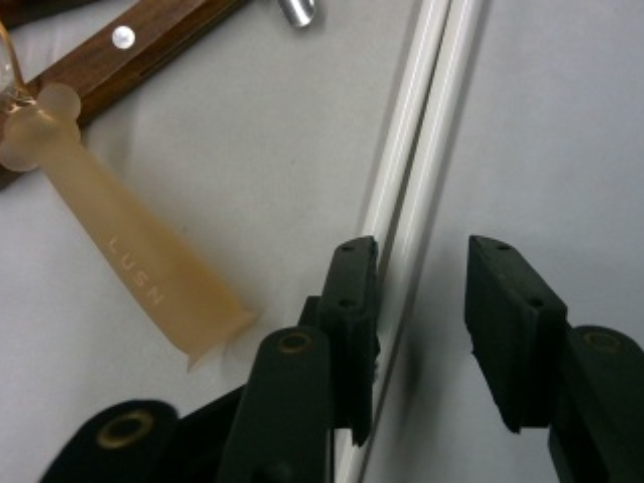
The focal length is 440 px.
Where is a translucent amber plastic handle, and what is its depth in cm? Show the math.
Pixel: (186, 298)
Endpoints: (23, 109), (212, 344)
Size in the image = √((212 - 23)² + (344 - 109)²) = 302 px
Physical size ≈ 7.6 cm
Distance from the camera = focal length · physical size / size in the image = 440 · 7.6 / 302 = 11.1 cm
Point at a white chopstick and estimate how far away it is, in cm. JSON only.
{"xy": [409, 256], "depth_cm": 10.7}
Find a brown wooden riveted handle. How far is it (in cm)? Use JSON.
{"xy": [103, 71], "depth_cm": 11.6}
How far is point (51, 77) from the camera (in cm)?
11.7
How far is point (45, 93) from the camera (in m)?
0.11
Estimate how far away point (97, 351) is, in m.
0.12
